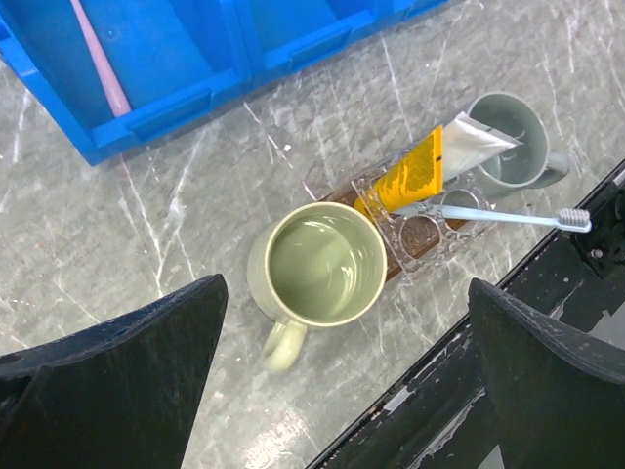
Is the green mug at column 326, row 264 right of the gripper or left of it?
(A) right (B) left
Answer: B
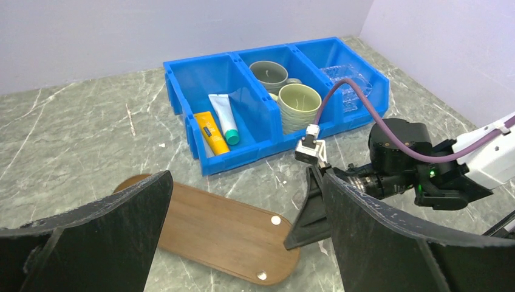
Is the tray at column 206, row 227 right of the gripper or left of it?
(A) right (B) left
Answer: B
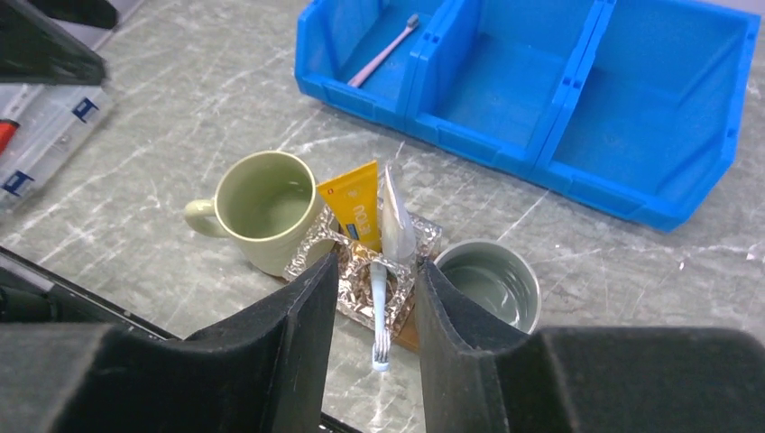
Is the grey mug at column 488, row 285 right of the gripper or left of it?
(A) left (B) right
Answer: B
